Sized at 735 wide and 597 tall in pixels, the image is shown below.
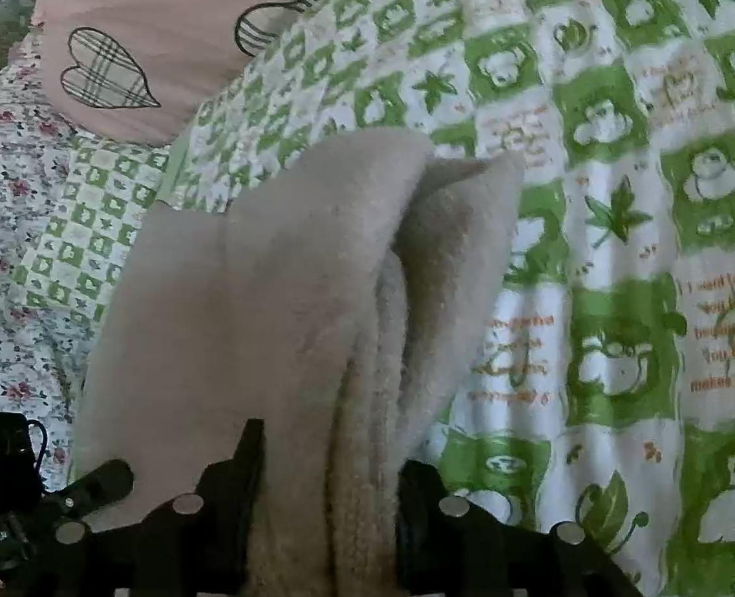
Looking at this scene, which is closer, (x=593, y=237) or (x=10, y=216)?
(x=593, y=237)

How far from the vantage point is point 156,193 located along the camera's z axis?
0.599 meters

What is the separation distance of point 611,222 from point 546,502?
96mm

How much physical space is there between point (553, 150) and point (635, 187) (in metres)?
0.042

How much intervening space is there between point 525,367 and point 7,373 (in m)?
0.729

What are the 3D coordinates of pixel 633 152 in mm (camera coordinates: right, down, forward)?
(102, -57, 120)

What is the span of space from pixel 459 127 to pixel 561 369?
0.412 feet

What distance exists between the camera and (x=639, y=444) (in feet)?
0.289

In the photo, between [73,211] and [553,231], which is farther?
[73,211]

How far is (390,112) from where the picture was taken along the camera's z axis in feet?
0.699

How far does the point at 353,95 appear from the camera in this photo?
0.242m

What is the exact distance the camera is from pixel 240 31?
1.229 ft

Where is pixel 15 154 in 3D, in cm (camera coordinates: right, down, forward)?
(-60.6, -28.0, 47.3)

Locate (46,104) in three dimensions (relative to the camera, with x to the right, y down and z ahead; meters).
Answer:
(-0.585, -0.393, 0.513)

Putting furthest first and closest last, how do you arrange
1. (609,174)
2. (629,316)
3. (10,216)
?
(10,216), (609,174), (629,316)

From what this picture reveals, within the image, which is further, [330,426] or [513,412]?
[513,412]

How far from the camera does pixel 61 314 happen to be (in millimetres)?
558

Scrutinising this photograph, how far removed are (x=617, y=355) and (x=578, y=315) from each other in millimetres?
20

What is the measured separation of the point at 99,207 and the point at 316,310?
0.652 meters

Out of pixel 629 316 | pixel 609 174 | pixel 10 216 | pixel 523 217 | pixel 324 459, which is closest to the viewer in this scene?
pixel 324 459

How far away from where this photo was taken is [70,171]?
0.573 m

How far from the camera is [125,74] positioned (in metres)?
0.440

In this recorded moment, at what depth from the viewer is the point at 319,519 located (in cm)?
7.9
